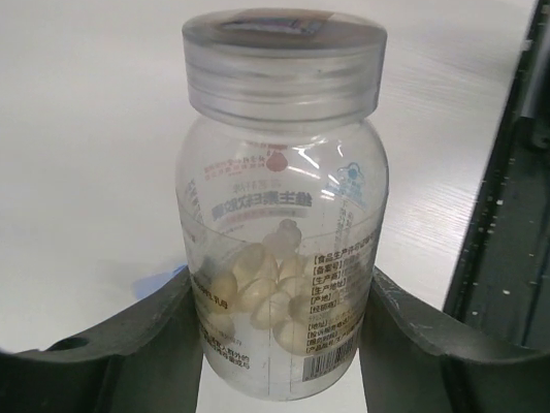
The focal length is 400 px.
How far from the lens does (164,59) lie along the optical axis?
47.6 cm

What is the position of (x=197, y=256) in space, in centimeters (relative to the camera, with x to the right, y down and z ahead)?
(-1.8, 1.2, 9.7)

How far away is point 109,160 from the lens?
18.00 inches

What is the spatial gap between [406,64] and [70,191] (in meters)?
0.401

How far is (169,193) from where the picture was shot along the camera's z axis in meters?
0.442

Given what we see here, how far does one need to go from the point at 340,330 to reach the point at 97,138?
1.424 feet

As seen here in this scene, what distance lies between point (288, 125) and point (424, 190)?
1.249 ft

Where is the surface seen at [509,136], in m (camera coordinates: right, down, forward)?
(0.253, -0.075, 0.424)

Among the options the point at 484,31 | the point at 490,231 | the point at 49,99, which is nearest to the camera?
the point at 490,231

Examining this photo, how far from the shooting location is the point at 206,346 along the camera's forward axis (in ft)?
0.388

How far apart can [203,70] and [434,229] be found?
1.262 feet

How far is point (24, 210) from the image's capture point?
0.455 meters

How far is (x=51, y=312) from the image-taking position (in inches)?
16.92

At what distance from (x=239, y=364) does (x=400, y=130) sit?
1.244 feet

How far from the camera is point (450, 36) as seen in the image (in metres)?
0.450

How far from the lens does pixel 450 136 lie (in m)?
0.428

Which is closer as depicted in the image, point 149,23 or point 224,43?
point 224,43

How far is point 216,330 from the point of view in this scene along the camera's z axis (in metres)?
0.106

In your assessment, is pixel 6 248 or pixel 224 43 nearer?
pixel 224 43

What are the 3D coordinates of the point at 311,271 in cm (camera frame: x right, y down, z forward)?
(0.8, 1.4, 8.8)

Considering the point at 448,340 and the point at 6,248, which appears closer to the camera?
the point at 448,340

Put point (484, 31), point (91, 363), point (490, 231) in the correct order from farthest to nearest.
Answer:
point (484, 31) > point (490, 231) > point (91, 363)

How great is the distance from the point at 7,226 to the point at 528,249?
557 mm
